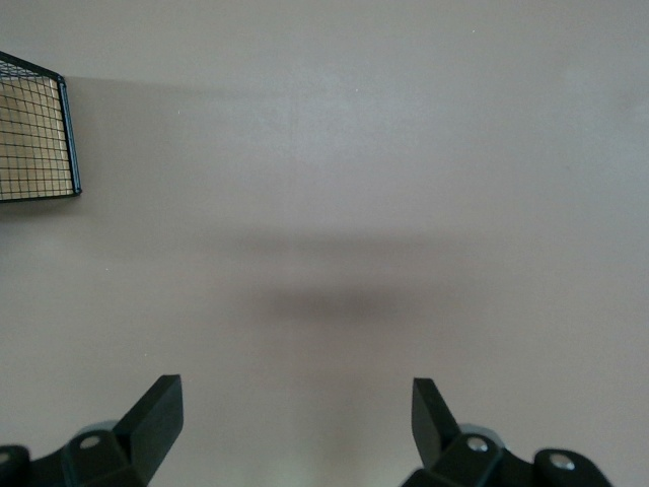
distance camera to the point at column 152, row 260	55.8 cm
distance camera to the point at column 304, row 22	49.5 cm
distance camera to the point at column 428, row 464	12.8 cm
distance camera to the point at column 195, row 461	62.2 cm
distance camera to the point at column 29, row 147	51.6 cm
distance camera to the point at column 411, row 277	55.8 cm
